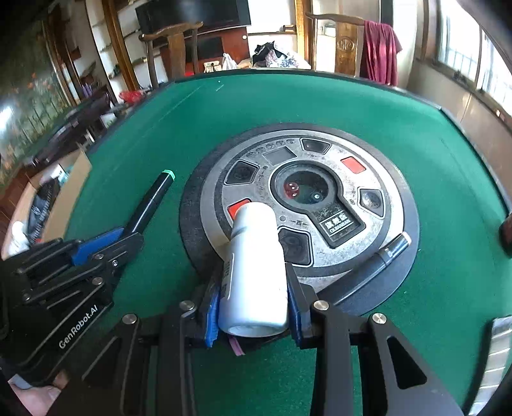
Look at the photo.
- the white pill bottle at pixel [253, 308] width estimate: 31 millimeters
